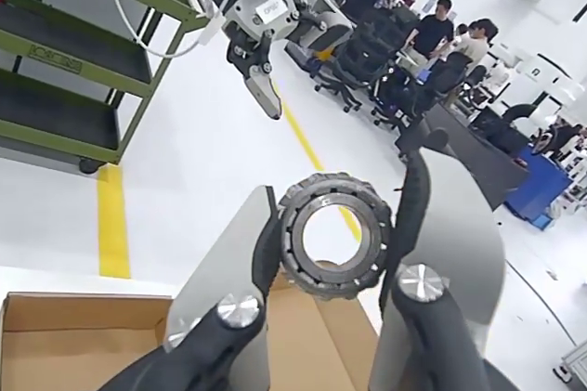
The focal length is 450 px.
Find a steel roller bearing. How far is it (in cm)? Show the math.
Pixel: (323, 279)
Edges: (335, 173), (335, 297)
Apparent size = 297 − 173 = 124 px
Physical size ≈ 3.4 cm
Depth = focal length × physical size / apparent size = 450 × 3.4 / 124 = 12.3 cm
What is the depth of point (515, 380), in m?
2.183
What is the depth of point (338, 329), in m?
0.663
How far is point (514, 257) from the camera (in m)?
3.431
